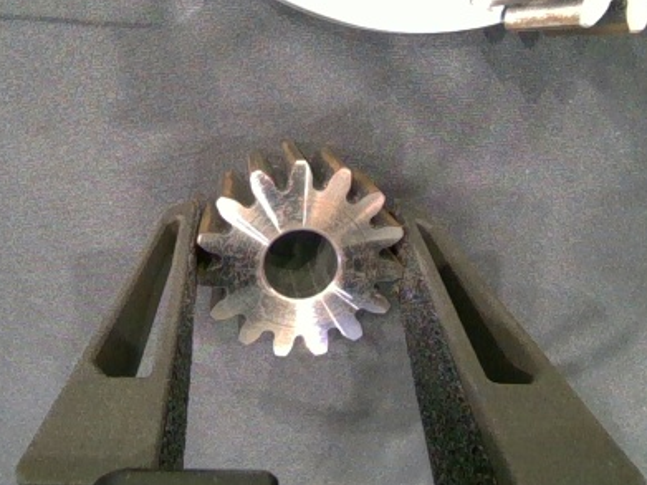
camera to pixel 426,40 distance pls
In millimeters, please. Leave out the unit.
126
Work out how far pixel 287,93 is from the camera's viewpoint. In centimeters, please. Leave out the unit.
12.3
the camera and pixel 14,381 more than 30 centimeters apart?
No.
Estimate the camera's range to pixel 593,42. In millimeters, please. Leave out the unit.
134
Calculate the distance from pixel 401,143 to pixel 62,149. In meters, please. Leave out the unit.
0.081
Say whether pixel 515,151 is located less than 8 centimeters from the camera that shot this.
No.
